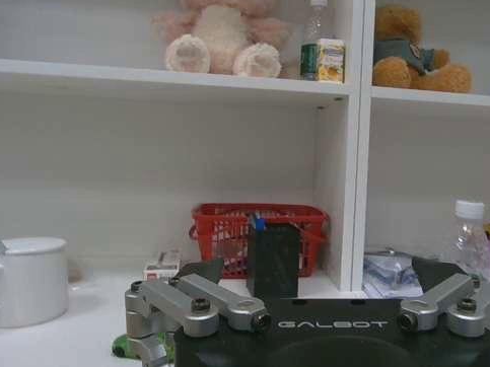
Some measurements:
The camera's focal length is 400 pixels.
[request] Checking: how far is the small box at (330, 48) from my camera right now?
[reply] 0.675 meters
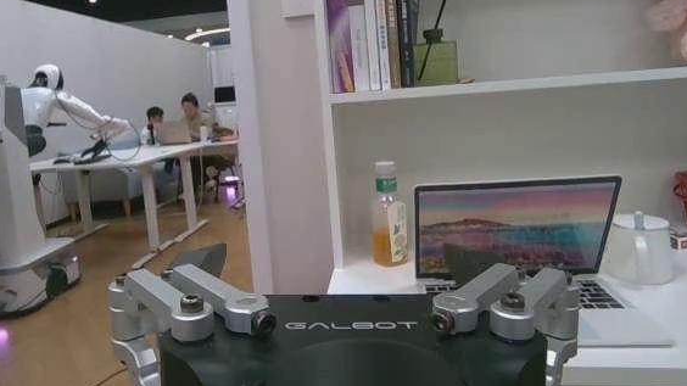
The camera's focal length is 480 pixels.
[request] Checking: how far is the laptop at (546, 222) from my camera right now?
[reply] 0.747 meters
